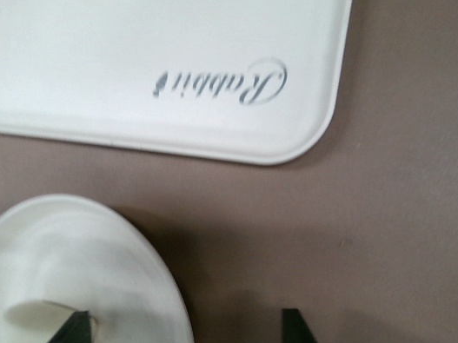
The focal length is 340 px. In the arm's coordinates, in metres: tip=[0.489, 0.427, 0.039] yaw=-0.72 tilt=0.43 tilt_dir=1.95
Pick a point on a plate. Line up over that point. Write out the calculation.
Plate: pixel (76, 263)
Where the gripper would land: (214, 299)
Error right in the image ≈ -0.089 m
Error up in the image ≈ 0.020 m
Image right, in the arm's axes = (cos(yaw), sin(yaw)) = (cos(-0.72), sin(-0.72)) = (0.752, -0.659)
Image up, in the arm's axes = (-sin(yaw), cos(yaw)) = (0.659, 0.752)
Move = error right · image right + error up · image up = -0.089 · (0.752, -0.659) + 0.020 · (0.659, 0.752) = (-0.054, 0.074) m
Target = tip + move = (0.489, 0.427) + (-0.054, 0.074) = (0.435, 0.501) m
Distance to move = √((-0.054)² + 0.074²) = 0.092 m
Lined up to begin with (within 0.02 m)? 0.092 ≥ 0.02, so no
